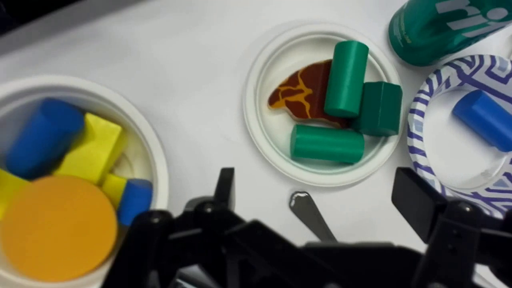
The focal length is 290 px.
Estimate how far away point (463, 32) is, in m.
0.225
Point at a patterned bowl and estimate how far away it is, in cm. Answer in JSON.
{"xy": [417, 116], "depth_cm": 25.6}
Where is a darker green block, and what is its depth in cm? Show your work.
Pixel: (380, 107)
Opposite edges: (360, 105), (400, 112)
Apparent span = √((400 - 360)² + (112 - 105)²) = 41 px
Real span ≈ 3.4 cm
Distance from the camera = focal length × real span / apparent span = 290 × 3.4 / 41 = 24.0 cm
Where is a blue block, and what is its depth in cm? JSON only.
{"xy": [486, 120], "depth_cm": 28.2}
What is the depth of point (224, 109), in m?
0.276
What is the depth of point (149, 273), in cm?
8.2
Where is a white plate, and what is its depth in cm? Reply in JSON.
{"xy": [256, 112], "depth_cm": 26.9}
